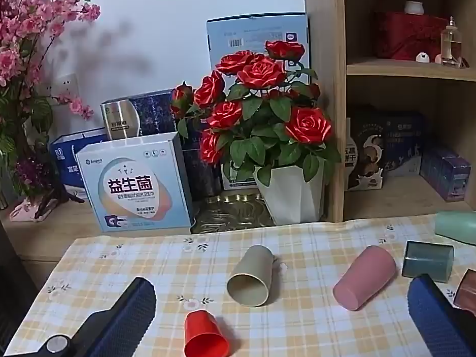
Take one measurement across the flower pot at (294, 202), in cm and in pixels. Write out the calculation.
Real size ≈ 13.1 cm
Opposite edges: (264, 199), (322, 190)
Size in the image = sqrt((322 - 264)^2 + (199 - 190)^2) = 59 px
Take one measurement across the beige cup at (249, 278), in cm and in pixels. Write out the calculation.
Real size ≈ 11.2 cm
Opposite edges: (245, 306), (255, 245)
Size in the image = sqrt((255 - 245)^2 + (306 - 245)^2) = 62 px
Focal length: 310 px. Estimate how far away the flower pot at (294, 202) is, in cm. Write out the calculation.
Depth = focal length * real size / size in the image = 310 * 13.1 / 59 = 68.8 cm
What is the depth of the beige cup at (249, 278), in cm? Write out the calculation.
Depth = focal length * real size / size in the image = 310 * 11.2 / 62 = 56.0 cm
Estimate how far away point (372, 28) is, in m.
0.76
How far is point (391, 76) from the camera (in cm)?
89.5
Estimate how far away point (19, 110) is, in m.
0.74
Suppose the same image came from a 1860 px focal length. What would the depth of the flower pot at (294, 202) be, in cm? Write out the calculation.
Depth = focal length * real size / size in the image = 1860 * 13.1 / 59 = 413.0 cm
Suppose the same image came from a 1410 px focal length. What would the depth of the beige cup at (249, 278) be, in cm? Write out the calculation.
Depth = focal length * real size / size in the image = 1410 * 11.2 / 62 = 254.7 cm
